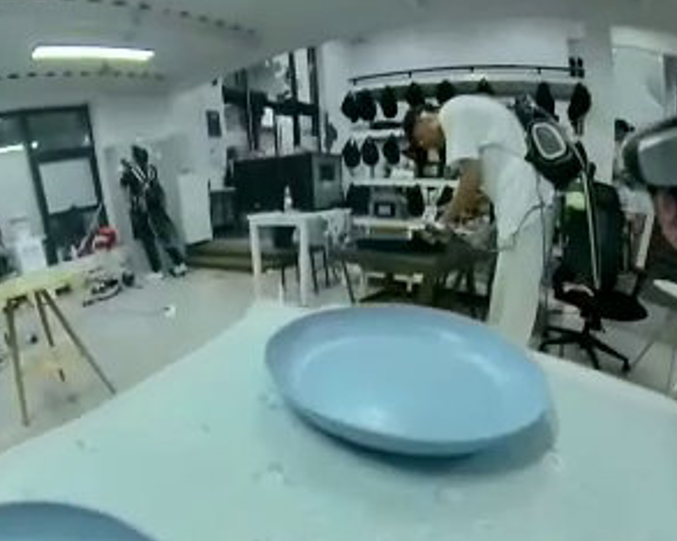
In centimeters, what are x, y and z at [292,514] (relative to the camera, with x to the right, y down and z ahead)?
(-2.1, 14.6, 17.7)

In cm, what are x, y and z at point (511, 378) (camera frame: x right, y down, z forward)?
(17.2, 9.4, 33.1)

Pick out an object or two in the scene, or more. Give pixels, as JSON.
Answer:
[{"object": "wooden stool", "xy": [47, 324]}]

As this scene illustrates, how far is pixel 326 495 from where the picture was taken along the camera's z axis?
19.5 cm

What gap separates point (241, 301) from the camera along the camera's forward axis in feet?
10.667

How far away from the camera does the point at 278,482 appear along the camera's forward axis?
20.3cm

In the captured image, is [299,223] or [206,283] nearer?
[299,223]

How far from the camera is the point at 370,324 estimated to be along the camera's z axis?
41.7 centimetres

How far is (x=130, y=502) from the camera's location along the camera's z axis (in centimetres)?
16.8

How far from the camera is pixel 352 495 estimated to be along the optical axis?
19.7cm

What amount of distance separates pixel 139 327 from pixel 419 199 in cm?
274.6

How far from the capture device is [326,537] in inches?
6.44

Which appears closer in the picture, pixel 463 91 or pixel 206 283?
pixel 463 91

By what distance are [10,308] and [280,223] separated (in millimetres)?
2141

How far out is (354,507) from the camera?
188 millimetres

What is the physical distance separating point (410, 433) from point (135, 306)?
3.570m

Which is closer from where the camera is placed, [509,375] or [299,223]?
[509,375]

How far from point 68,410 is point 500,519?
2.057m
